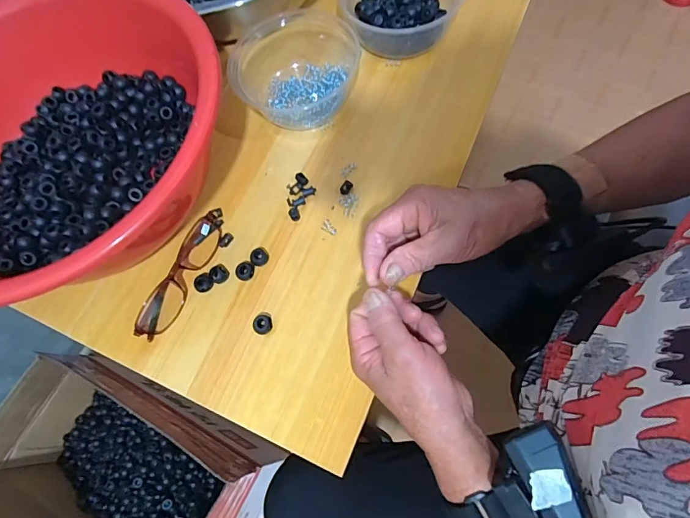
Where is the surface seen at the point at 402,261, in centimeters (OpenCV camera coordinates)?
(4.2, 0.2, 30.8)

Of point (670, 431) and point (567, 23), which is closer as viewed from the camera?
point (670, 431)

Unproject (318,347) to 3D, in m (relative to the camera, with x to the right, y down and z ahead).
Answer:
(-0.024, 0.080, 0.378)

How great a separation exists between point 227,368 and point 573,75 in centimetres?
109.8

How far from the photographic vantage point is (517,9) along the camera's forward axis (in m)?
0.493

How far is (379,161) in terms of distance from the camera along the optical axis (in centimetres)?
44.1

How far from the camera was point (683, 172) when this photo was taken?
31.7 centimetres

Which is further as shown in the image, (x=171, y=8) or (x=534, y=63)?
(x=534, y=63)

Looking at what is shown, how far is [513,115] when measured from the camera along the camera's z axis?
40.47 inches

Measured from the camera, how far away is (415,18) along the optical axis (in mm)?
481

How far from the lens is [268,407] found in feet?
1.205

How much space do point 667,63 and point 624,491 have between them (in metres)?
1.199

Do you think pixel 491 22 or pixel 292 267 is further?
pixel 491 22

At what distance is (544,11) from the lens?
108.2cm

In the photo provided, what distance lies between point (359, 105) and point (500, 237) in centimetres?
25.4

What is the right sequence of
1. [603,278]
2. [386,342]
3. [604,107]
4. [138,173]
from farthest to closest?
[604,107], [138,173], [603,278], [386,342]

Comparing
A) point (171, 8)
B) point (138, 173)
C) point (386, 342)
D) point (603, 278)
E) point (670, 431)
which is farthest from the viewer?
point (138, 173)

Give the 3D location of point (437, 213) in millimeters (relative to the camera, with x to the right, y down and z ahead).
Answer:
(66, -33, 302)

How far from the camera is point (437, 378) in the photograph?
28.8 centimetres

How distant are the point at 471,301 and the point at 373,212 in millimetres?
150

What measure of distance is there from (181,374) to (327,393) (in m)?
0.138

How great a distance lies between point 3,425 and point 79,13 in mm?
560

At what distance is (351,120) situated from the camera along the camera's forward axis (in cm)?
47.4
